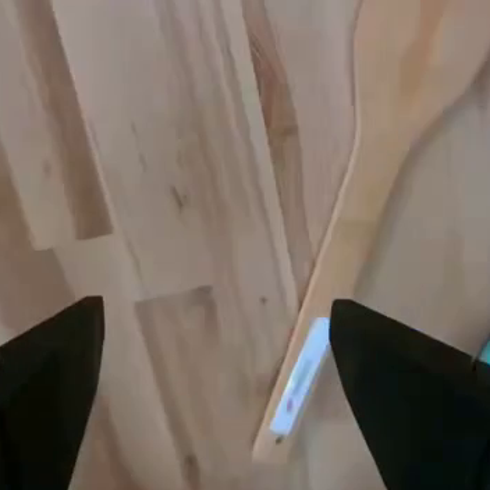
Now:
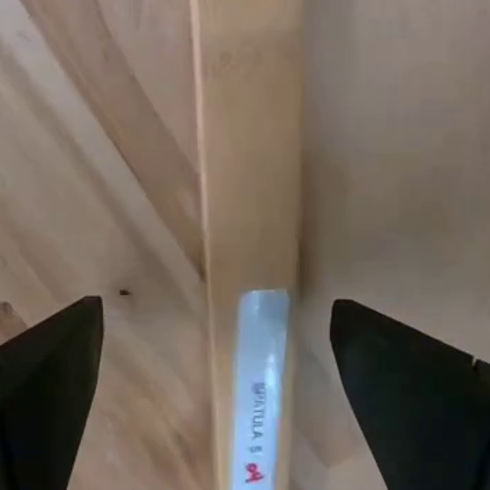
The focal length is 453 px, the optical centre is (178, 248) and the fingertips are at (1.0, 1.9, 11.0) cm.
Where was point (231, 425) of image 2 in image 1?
[287, 378]
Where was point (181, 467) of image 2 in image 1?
[252, 394]
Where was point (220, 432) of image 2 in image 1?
[280, 381]
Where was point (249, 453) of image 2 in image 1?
[292, 395]
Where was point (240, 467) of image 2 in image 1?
[284, 401]
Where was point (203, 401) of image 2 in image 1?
[277, 365]
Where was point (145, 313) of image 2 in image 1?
[267, 313]
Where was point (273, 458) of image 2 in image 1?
[301, 402]
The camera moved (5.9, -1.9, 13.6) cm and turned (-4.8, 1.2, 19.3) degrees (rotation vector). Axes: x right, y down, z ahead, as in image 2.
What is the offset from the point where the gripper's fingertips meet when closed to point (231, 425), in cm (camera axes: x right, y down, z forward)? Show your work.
In image 1: (287, 378)
Lens distortion: small
Without the rotation = (287, 378) rotated by (4.8, -1.2, -19.3) degrees = (305, 297)
Disparity in y = 297 − 425 = -128 px
Pixels from centre = 297 − 248 = 49 px
Depth = (focal length × move down − pixels from centre × move ahead) ÷ disparity = (453 × (-1.9) − 49 × 13.6) ÷ (-128) = (-860.7 − 666.4) ÷ (-128) = -1527.1 ÷ (-128) = 11.9 cm
Right of the camera = (x − centre x) × depth ÷ focal length = (231 − 178) × 11.9 ÷ 453 = 1.4 cm
Down from the camera = (y − centre y) × depth ÷ focal length = (425 − 248) × 11.9 ÷ 453 = 4.6 cm
From the fingertips = (right, down, depth) − fingertips = (1.4, 4.6, 11.9) − (1.0, 1.9, 11.0) = (0.4, 2.7, 0.9) cm
Between the fingers? no
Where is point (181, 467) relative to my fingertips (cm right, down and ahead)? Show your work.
In image 1: (252, 394)
Lens distortion: small
Without the rotation = (252, 394) rotated by (4.8, -1.2, -19.3) degrees = (278, 323)
Disparity in y = 323 − 467 = -144 px
Pixels from centre = 323 − 248 = 75 px
Depth = (focal length × move down − pixels from centre × move ahead) ÷ disparity = (453 × (-1.9) − 75 × 13.6) ÷ (-144) = (-860.7 − 1020) ÷ (-144) = -1880.7 ÷ (-144) = 13.1 cm
Right of the camera = (x − centre x) × depth ÷ focal length = (181 − 178) × 13.1 ÷ 453 = 0.1 cm
Down from the camera = (y − centre y) × depth ÷ focal length = (467 − 248) × 13.1 ÷ 453 = 6.3 cm
From the fingertips = (right, down, depth) − fingertips = (0.1, 6.3, 13.1) − (1.0, 1.9, 11.0) = (-0.9, 4.4, 2.1) cm
Between the fingers? no
